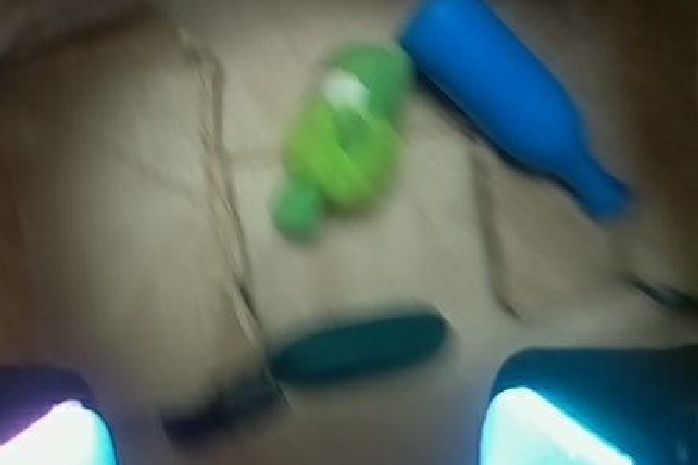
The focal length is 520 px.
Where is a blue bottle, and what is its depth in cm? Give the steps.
Position in the image: (455, 39)
Edge pixels: (490, 140), (553, 77)
Apparent size = sqrt((553 - 490)**2 + (140 - 77)**2) = 89 px
Physical size ~ 3.2 cm
Distance from the camera = focal length * physical size / apparent size = 520 * 3.2 / 89 = 18.7 cm
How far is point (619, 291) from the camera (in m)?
0.202
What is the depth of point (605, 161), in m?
0.205
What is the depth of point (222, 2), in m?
0.213
